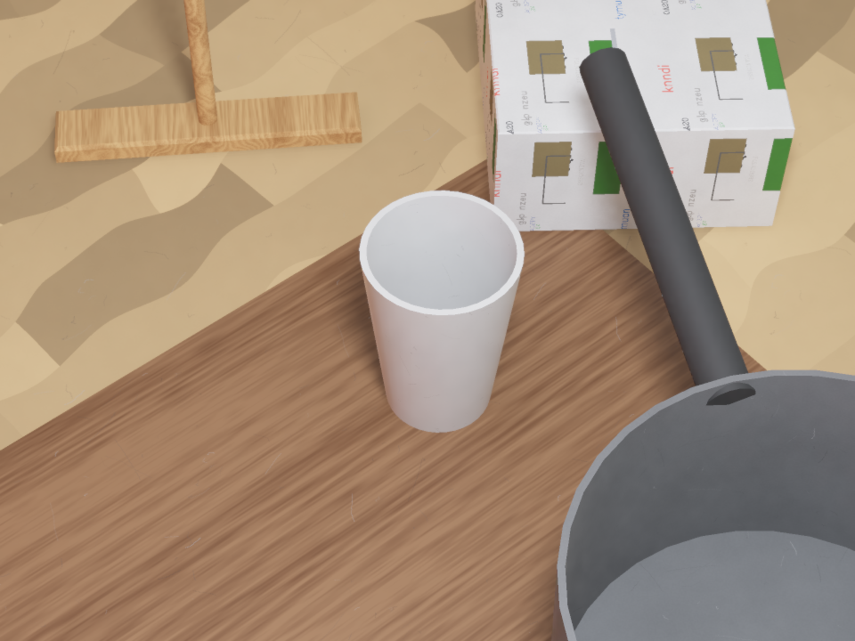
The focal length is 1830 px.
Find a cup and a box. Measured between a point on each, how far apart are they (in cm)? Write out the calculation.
Cup: pixel (440, 273), depth: about 84.7 cm
Box: pixel (685, 91), depth: about 89.7 cm
Difference across the image: about 15.0 cm
Depth difference = 89.7 - 84.7 = 5.0 cm
Distance = sqrt(difference across the image^2 + depth difference^2) = sqrt(15.0^2 + 5.0^2) = 15.8 cm
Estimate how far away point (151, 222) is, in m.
0.937
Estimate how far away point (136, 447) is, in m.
0.848
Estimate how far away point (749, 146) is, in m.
0.891
